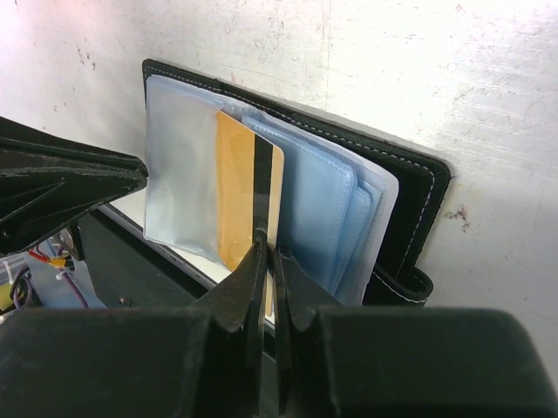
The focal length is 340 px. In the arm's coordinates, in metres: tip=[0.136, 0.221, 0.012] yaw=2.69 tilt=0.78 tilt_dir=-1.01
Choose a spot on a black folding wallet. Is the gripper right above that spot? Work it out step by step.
Black folding wallet: pixel (398, 283)
Spot straight below the gripper: (291, 237)
Gap right in the image ≈ 0.054 m
Gap up in the image ≈ 0.007 m, ignoring height (the point only appears below the landing spot because of the viewpoint)
Image right, in the arm's axes = (cos(yaw), sin(yaw)) = (cos(2.69), sin(2.69)) = (-0.900, 0.436)
Image up, in the arm's axes = (-sin(yaw), cos(yaw)) = (-0.436, -0.900)
Move = gap right × image right + gap up × image up = 0.054 × (-0.900, 0.436) + 0.007 × (-0.436, -0.900) = (-0.052, 0.017) m
New position = tip + move = (0.136, 0.221) + (-0.052, 0.017) = (0.084, 0.238) m
Distance to move = √((-0.052)² + 0.017²) = 0.055 m
Lined up (within 0.02 m)? 0.055 ≥ 0.02, so no
